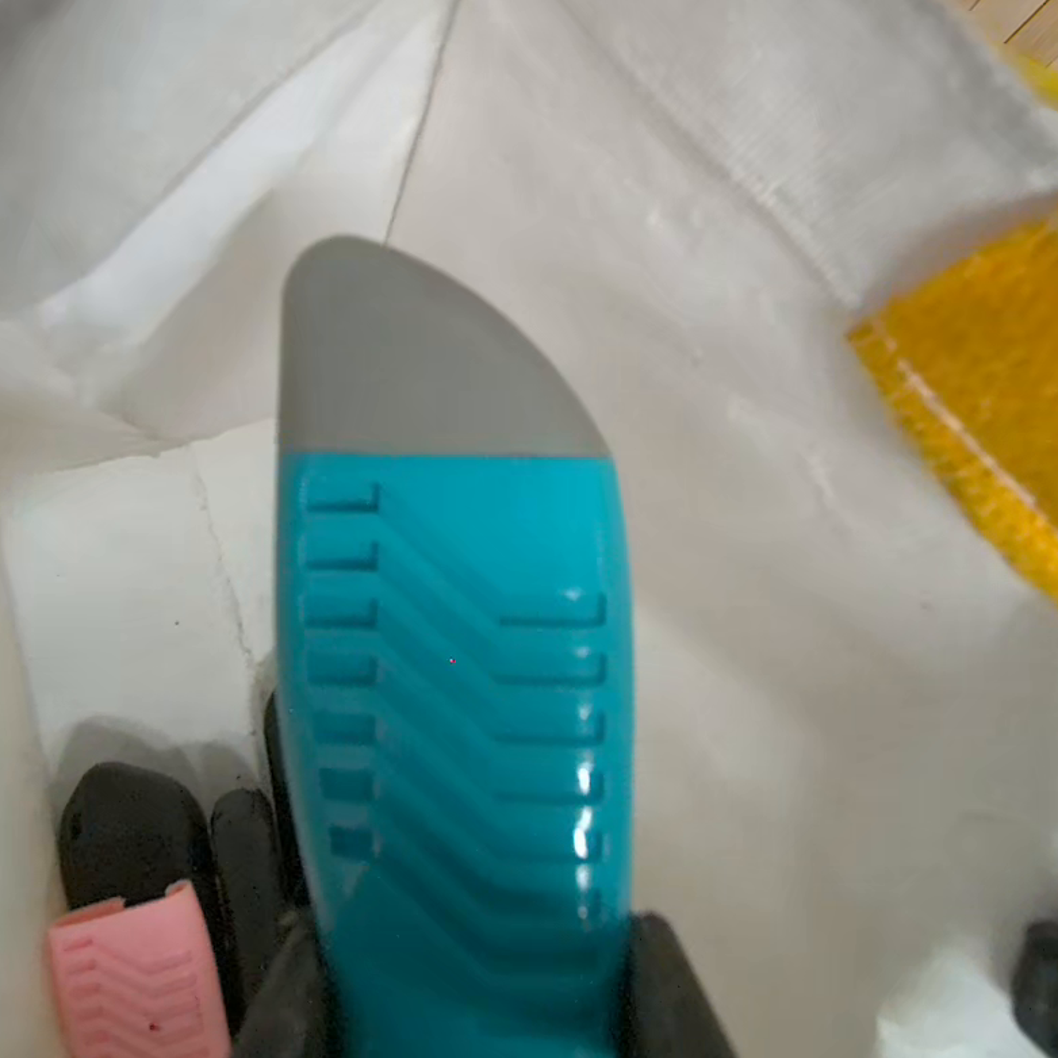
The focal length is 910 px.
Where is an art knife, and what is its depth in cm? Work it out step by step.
Position in the image: (462, 724)
Edges: (286, 756), (632, 756)
Span in the image = 632 - 286 = 346 px
Actual span ≈ 3.0 cm
Distance from the camera = focal length * actual span / span in the image = 910 * 3.0 / 346 = 7.9 cm
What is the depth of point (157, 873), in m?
0.23
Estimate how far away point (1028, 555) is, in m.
0.09
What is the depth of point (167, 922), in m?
0.21
